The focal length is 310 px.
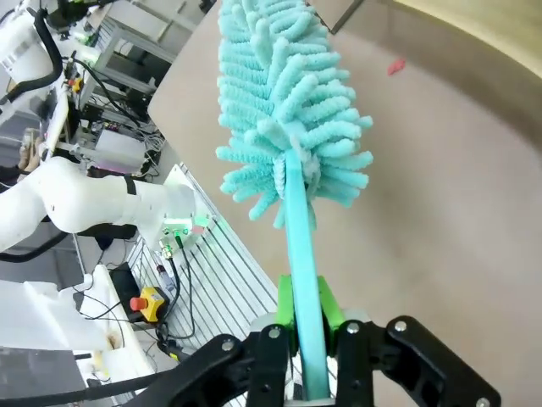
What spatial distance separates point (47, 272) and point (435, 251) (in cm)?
321.9

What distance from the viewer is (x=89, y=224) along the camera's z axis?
1.852 ft

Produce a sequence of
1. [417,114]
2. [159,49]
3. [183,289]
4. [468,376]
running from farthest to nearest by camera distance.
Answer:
[159,49] > [183,289] > [417,114] > [468,376]

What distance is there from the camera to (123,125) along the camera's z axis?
1.99 meters

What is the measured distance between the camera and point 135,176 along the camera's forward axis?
215.2 cm

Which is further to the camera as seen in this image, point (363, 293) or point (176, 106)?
point (176, 106)

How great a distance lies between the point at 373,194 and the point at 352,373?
33.3 centimetres

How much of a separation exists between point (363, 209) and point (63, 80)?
102.03 inches

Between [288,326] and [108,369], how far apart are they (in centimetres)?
93.4

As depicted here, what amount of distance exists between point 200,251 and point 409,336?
699mm

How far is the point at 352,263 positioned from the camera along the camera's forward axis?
0.39 m

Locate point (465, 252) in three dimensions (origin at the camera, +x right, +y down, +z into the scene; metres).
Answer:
(0.235, 0.048, 0.306)

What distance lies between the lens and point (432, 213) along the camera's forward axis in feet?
1.10

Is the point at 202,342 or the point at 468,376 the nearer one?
the point at 468,376

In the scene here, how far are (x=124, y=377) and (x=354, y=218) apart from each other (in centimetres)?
78.6

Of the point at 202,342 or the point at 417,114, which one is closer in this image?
the point at 417,114

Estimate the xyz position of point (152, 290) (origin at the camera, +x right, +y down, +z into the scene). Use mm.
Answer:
(-317, 224, 819)

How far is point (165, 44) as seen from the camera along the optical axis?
8.146ft

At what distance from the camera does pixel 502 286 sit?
271 millimetres

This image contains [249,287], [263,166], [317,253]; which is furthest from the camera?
[249,287]

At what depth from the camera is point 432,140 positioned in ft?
1.12

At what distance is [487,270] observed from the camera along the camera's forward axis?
0.938ft

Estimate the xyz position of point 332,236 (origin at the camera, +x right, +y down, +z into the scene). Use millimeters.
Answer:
(93, 34, 414)
